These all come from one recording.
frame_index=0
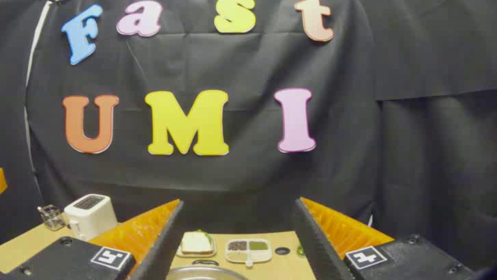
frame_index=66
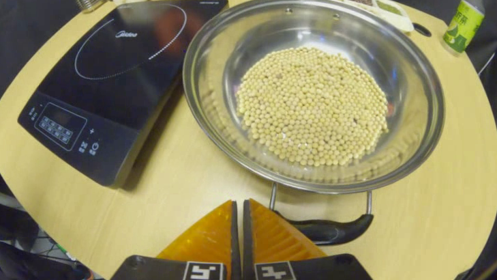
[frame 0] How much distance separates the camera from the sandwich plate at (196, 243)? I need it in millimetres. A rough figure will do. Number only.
697
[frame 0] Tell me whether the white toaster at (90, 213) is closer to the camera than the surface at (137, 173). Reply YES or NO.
YES
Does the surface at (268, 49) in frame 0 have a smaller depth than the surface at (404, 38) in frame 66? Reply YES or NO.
NO
